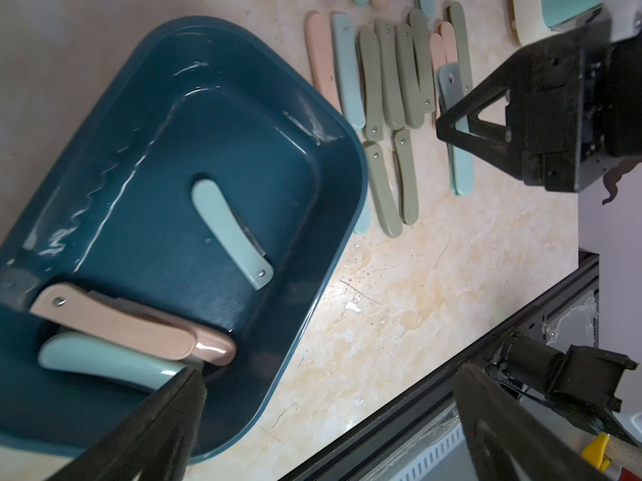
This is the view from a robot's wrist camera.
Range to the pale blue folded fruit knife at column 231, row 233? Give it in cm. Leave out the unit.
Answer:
22.0
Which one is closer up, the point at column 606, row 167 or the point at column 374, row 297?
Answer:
point at column 606, row 167
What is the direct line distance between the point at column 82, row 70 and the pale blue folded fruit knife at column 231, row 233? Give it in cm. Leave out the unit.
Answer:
13.7
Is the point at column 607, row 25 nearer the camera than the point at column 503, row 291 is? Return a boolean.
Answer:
true
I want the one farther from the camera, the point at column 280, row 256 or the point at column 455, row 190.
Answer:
point at column 455, row 190
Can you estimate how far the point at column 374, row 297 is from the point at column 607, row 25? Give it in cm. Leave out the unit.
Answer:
25.6
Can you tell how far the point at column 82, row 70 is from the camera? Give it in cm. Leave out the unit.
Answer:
17.6
